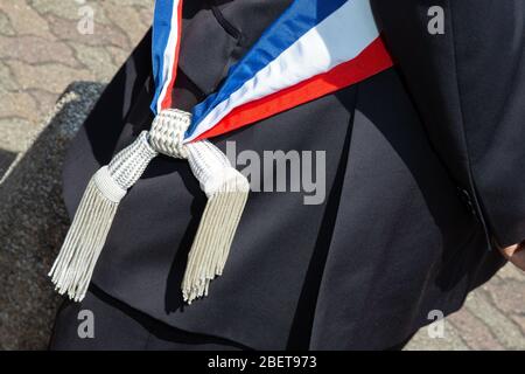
* **true width of the woven knot @ [170, 132]:** 0.04 metres
* **the fringed tassel @ [97, 217] overall length:** 0.17 metres
